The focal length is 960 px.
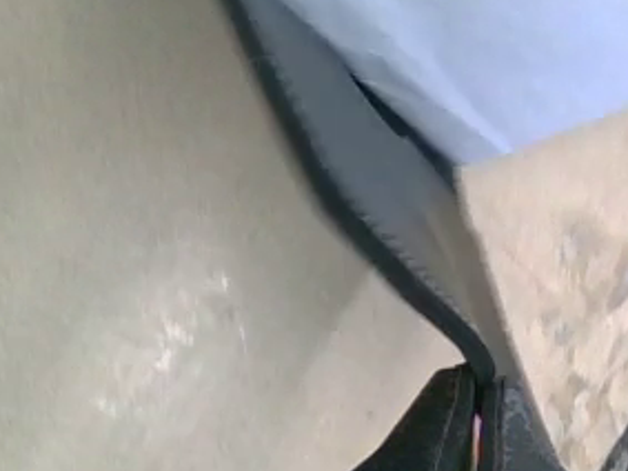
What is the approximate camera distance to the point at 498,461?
0.326 feet

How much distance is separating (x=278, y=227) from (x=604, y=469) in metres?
0.13

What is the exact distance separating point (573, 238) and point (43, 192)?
12.7 centimetres

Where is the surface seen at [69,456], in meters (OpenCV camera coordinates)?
(-0.050, 0.047, 0.219)

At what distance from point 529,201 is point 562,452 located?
7.8 cm

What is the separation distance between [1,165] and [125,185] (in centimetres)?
2.3

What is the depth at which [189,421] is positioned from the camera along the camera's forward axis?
0.23 meters

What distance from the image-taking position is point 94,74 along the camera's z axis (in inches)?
7.74

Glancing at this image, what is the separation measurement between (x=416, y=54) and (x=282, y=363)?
0.08 metres

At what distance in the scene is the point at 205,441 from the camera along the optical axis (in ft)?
0.75

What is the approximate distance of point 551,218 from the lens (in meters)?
0.24

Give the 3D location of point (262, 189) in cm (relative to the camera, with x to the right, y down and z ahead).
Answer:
(-1.0, -1.0, 21.4)

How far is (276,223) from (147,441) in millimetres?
56

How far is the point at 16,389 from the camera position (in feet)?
0.69

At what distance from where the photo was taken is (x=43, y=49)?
7.59 inches

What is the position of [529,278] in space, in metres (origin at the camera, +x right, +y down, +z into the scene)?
(0.056, 0.011, 0.243)

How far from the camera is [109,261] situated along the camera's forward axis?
0.685 feet

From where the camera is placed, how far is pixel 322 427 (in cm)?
23.7
